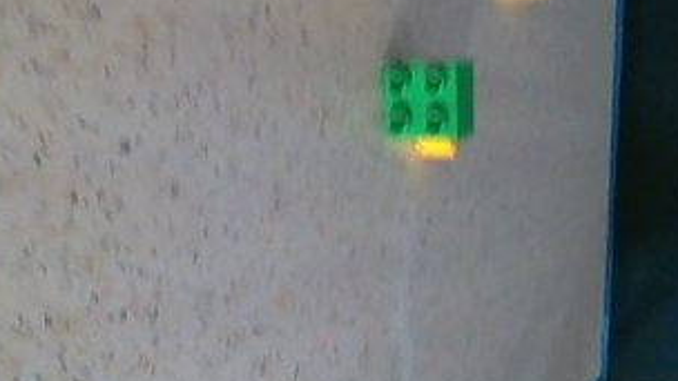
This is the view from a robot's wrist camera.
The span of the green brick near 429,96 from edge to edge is 3.5 centimetres.
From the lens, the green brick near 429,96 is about 34.9 centimetres away.
